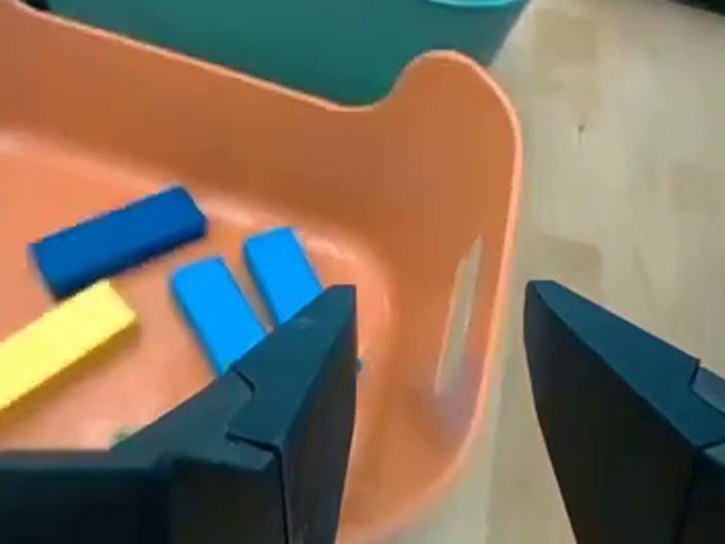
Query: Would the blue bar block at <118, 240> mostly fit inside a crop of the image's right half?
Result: No.
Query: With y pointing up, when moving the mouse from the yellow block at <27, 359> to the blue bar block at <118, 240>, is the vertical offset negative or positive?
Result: Positive.
